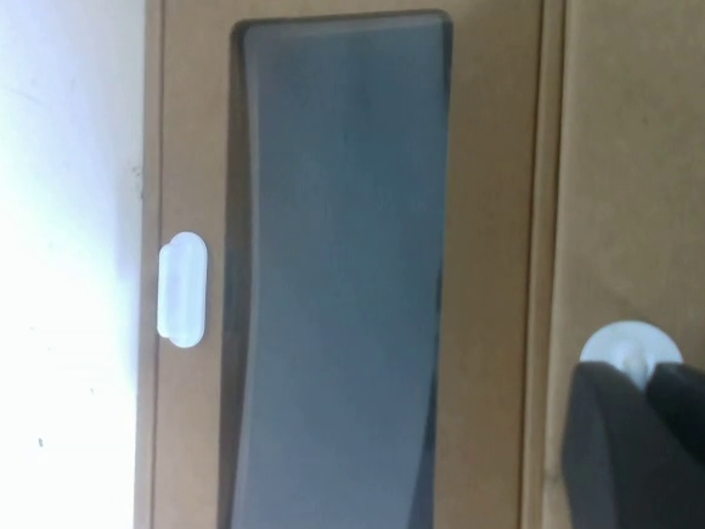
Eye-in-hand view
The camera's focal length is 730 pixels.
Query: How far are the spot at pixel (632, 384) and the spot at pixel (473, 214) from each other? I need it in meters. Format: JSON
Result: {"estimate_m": 0.036}
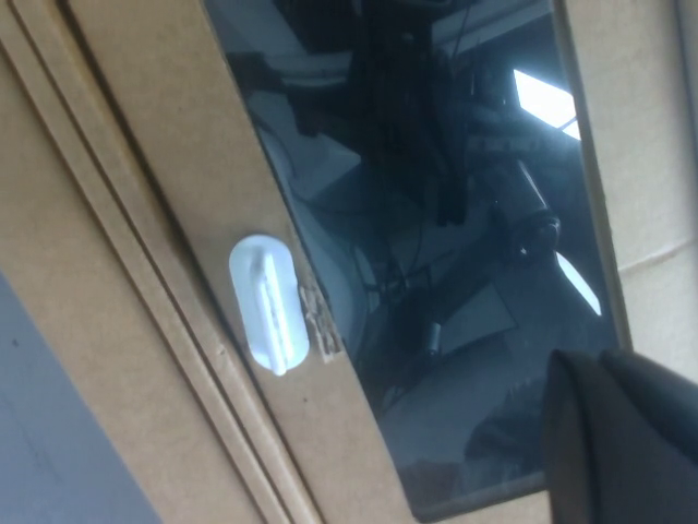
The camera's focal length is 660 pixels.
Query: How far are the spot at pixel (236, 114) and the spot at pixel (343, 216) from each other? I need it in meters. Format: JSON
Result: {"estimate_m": 0.037}
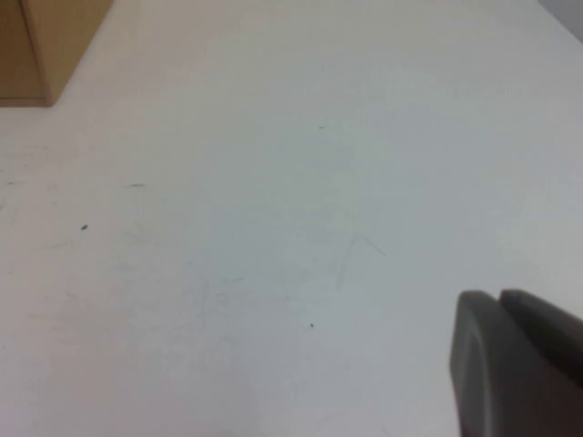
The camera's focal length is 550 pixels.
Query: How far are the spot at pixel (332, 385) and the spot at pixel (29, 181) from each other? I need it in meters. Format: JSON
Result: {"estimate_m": 0.242}
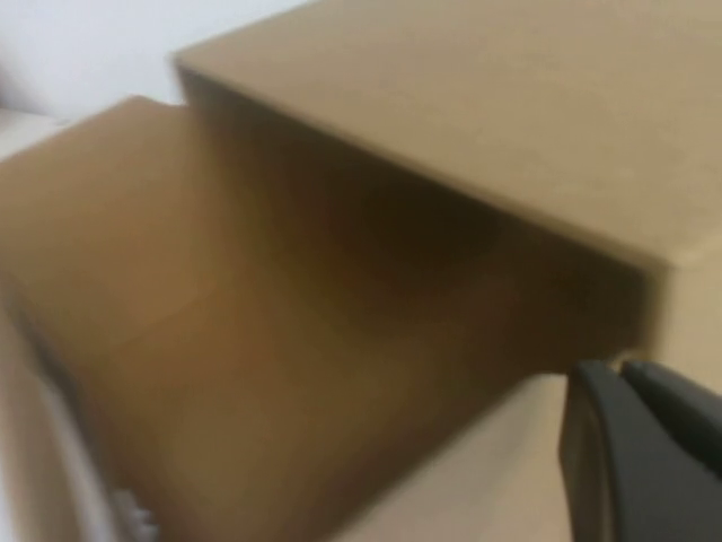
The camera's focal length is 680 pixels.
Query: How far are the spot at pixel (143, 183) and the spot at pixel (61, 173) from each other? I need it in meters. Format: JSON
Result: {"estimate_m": 0.038}
